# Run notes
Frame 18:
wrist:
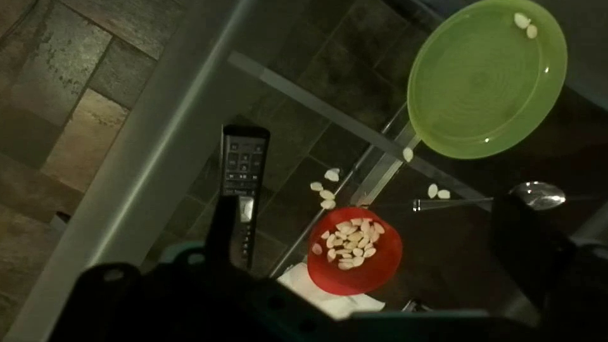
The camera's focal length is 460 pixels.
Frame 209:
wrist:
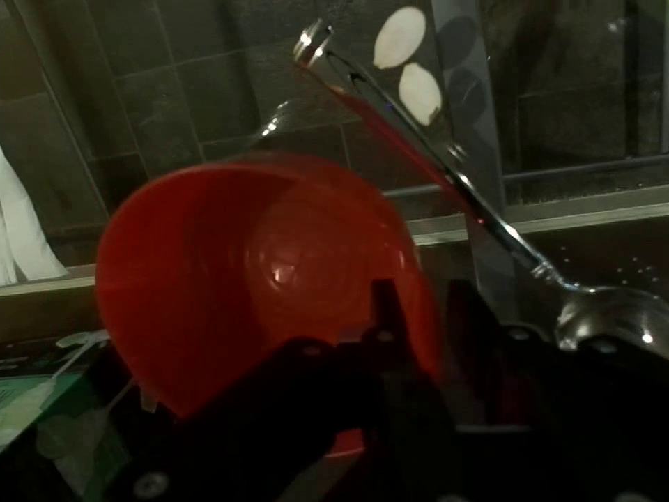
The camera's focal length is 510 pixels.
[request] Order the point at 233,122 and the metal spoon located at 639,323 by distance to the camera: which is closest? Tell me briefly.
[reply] The metal spoon located at 639,323 is closest.
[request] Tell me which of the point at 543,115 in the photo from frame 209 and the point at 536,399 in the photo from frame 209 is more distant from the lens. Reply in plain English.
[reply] Looks like the point at 543,115 in the photo from frame 209.
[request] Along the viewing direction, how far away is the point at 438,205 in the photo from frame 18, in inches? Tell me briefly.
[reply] Looks like 24.2 inches.
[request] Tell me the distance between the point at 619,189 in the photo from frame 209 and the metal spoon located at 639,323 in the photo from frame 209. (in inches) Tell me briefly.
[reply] Around 32.8 inches, point to point.
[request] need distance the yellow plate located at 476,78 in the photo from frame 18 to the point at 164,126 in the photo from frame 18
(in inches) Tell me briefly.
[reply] About 14.1 inches, straight-line.
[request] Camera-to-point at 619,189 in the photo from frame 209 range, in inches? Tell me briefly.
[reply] I'd say 35.2 inches.
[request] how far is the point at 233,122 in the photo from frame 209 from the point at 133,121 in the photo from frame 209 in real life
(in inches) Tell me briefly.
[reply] Estimated: 9.2 inches.
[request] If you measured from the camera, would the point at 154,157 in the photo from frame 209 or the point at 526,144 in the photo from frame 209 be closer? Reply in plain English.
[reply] The point at 526,144 in the photo from frame 209, by the look of it.
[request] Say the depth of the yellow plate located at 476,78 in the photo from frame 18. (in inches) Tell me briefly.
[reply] It's 21.2 inches away.
